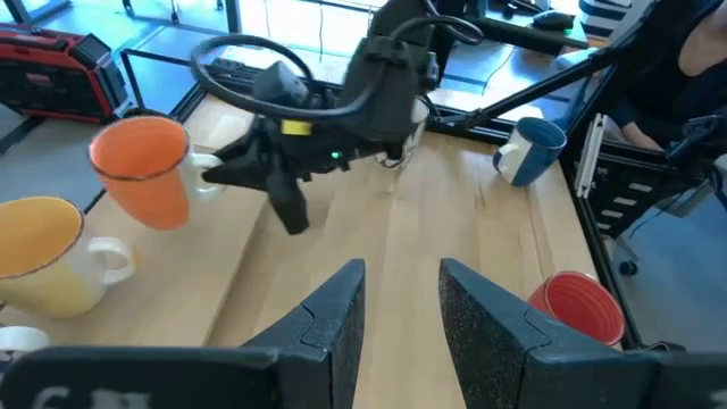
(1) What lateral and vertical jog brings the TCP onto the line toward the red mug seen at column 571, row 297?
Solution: Right 9.0 inches and down 7.4 inches
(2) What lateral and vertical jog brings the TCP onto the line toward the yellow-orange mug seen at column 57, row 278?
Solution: Left 10.6 inches and down 4.1 inches
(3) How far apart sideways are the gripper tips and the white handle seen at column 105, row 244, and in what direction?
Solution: Left 9.7 inches
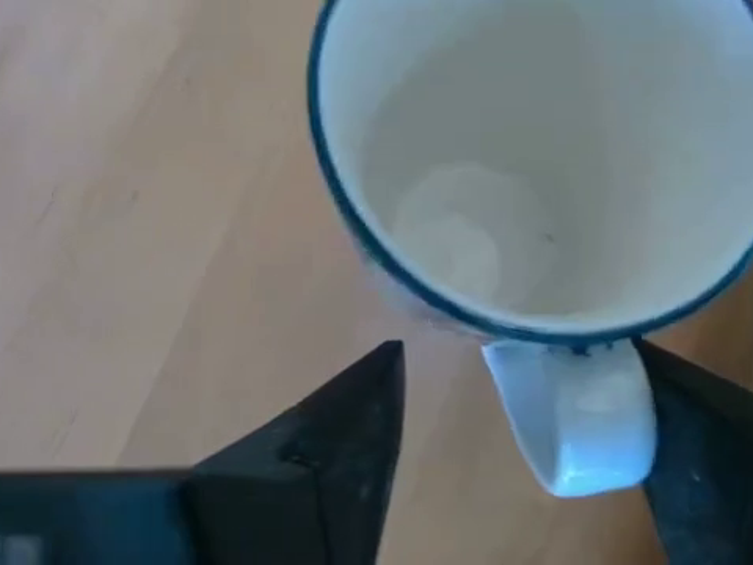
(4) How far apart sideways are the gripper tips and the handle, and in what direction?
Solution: Right 0.4 inches
